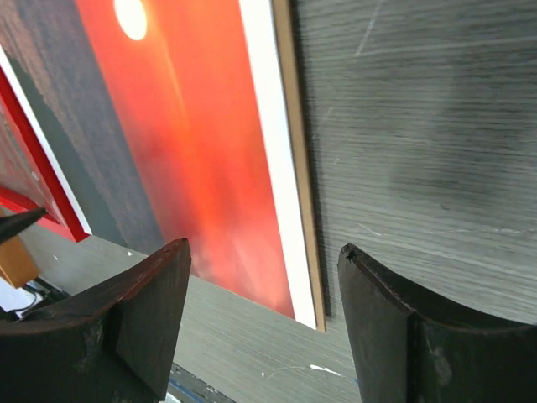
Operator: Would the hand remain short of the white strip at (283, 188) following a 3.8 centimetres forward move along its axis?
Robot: Yep
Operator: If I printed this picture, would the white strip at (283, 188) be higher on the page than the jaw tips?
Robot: Yep
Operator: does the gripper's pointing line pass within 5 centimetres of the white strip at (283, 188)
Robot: Yep
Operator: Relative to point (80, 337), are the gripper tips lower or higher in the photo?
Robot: Higher
